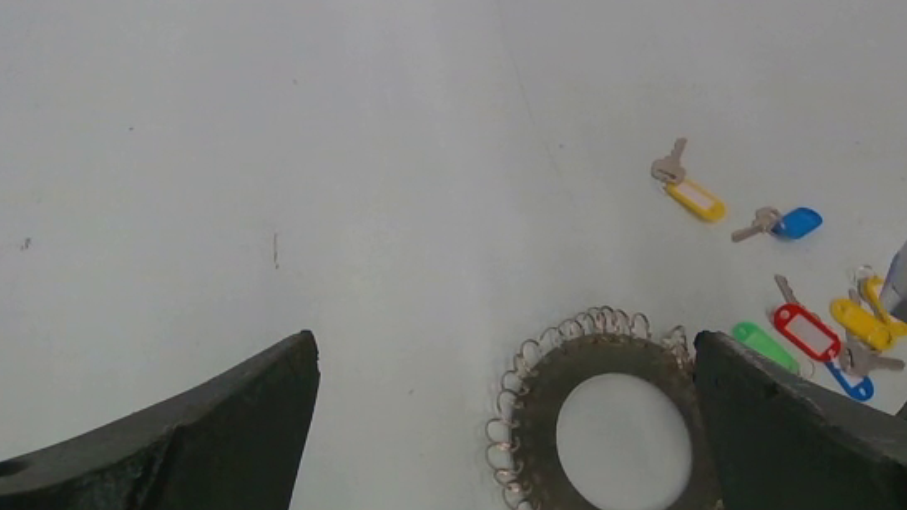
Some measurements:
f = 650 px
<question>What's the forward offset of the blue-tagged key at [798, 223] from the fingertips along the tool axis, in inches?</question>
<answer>10.0 inches</answer>
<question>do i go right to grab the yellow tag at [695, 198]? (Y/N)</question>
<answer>Y</answer>
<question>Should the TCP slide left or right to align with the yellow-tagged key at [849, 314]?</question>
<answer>Right</answer>
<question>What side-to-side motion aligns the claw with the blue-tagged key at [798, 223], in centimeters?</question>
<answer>21.8 centimeters to the right</answer>
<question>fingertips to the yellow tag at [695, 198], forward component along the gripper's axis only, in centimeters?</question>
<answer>26.6 centimeters</answer>
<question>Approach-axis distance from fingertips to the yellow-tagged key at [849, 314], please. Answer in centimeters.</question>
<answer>18.6 centimeters</answer>
